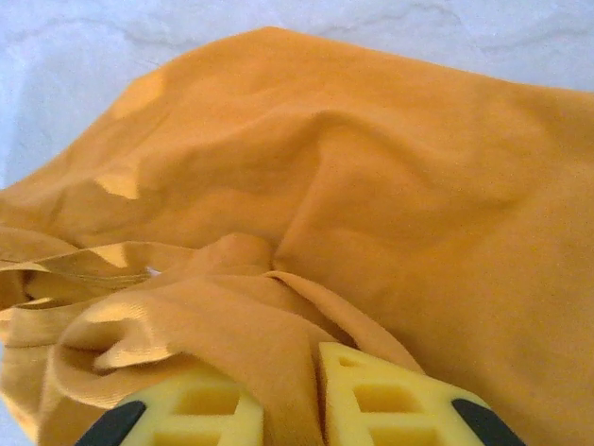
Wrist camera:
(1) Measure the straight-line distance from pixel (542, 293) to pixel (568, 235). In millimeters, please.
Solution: About 23 millimeters
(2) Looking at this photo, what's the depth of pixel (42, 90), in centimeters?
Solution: About 23.9 centimeters
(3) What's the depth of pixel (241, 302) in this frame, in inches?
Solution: About 3.7 inches
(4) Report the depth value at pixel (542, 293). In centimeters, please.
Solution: About 13.6 centimeters
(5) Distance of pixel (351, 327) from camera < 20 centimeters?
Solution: Yes
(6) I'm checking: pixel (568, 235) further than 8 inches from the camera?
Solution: No
